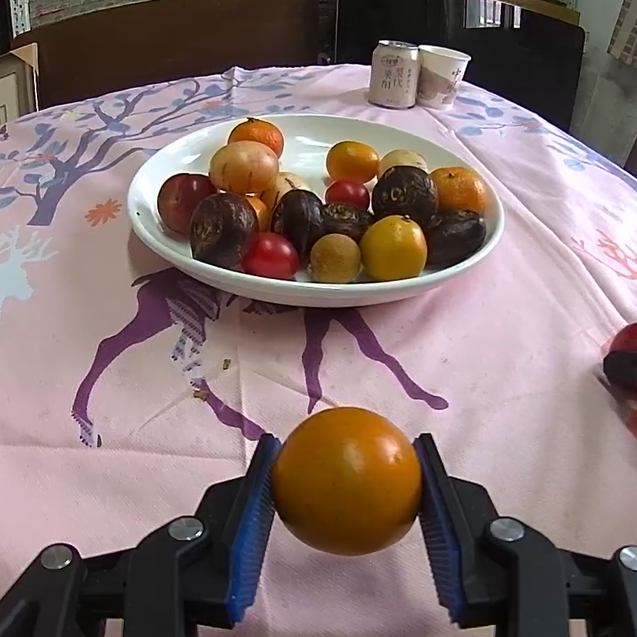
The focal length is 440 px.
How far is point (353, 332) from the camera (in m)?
0.228
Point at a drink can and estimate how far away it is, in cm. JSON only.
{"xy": [393, 73], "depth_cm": 48.9}
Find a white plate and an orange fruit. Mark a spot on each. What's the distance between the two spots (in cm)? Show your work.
White plate: at (181, 259), depth: about 20.2 cm
Orange fruit: at (347, 480), depth: about 9.3 cm
Gap in the image plane: about 10.7 cm
Depth gap = 20.2 - 9.3 = 10.9 cm
Total distance = sqrt(gap in the image plane^2 + depth gap^2) = sqrt(10.7^2 + 10.9^2) = 15.3 cm
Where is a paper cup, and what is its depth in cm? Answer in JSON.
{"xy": [441, 75], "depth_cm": 49.9}
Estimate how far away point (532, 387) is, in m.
0.211
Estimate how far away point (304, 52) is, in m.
1.081
